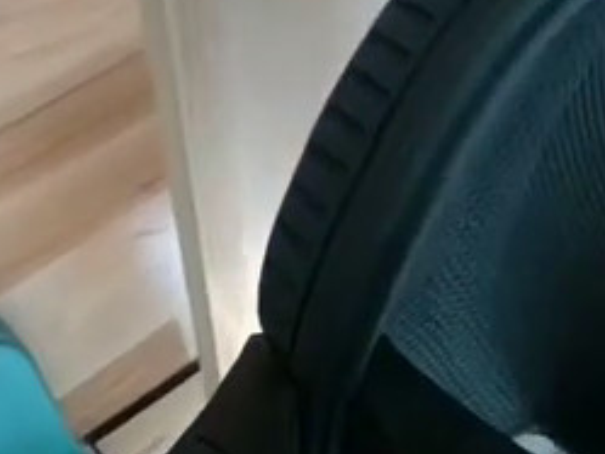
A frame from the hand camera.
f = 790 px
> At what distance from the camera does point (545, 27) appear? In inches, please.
3.5 inches
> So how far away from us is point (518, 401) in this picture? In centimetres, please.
14.3 centimetres
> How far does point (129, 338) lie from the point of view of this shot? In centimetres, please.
43.1 centimetres
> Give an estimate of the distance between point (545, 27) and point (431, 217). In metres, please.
0.024 metres
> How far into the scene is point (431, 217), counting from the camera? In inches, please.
3.5 inches
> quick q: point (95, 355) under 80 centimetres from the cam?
yes
